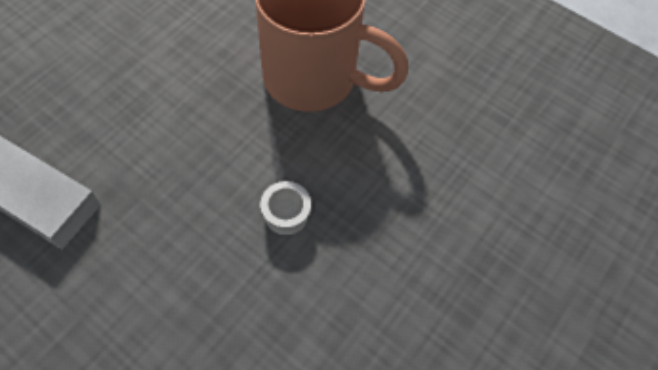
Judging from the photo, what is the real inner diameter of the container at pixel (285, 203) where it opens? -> 2.3 cm
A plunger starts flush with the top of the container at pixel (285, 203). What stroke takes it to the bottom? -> 1.4 cm
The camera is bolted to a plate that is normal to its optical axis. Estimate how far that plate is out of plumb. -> 62°
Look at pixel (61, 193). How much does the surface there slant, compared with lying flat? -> 0°
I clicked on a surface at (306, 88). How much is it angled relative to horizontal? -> 90°
